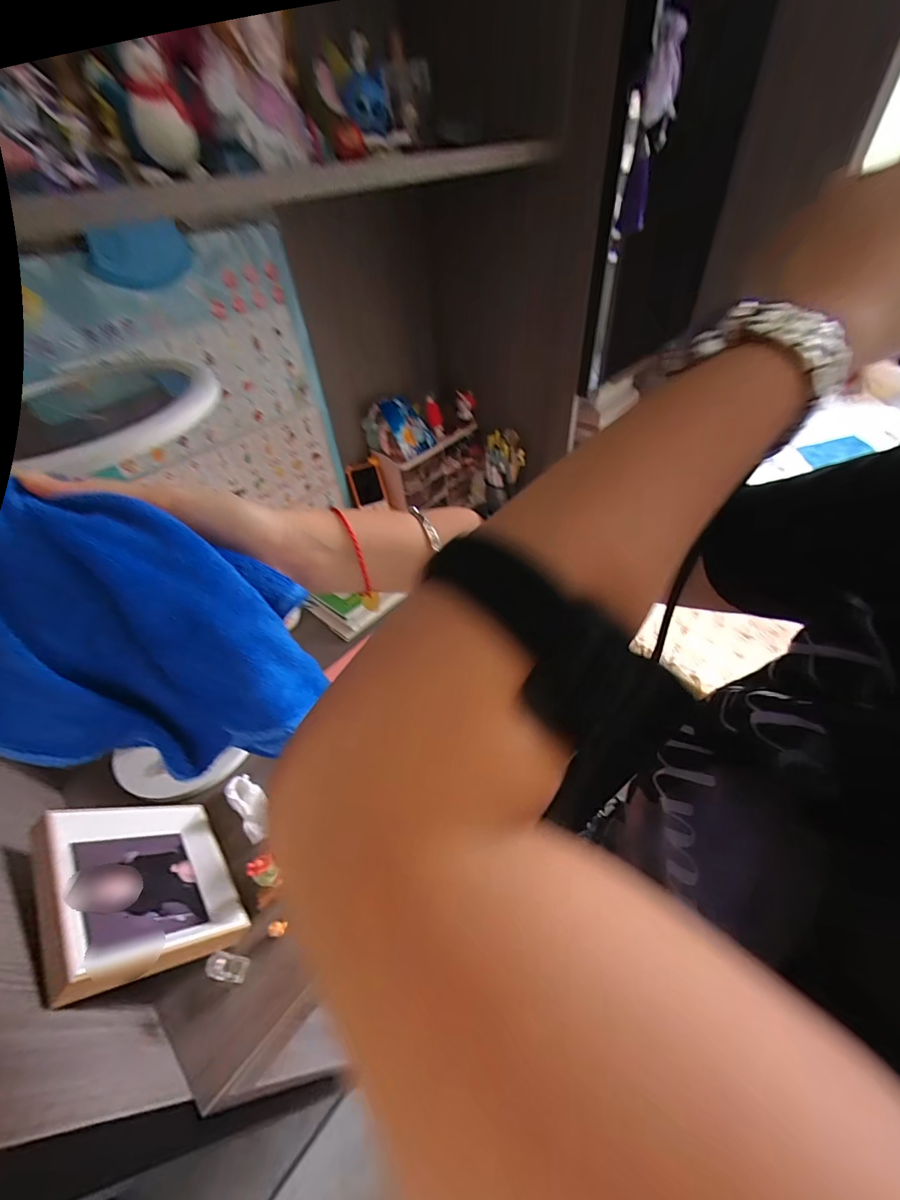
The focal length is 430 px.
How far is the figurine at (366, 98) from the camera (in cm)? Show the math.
Edges: (359, 71), (373, 134)
True size ~ 7.8 cm
Size in the image = sqrt((373 - 359)**2 + (134 - 71)**2) = 65 px
Distance from the camera = focal length * true size / size in the image = 430 * 7.8 / 65 = 51.6 cm
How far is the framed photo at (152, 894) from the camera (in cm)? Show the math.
Edges: (35, 912), (246, 912)
True size ~ 23.2 cm
Size in the image = 246 - 35 = 211 px
Distance from the camera = focal length * true size / size in the image = 430 * 23.2 / 211 = 47.3 cm
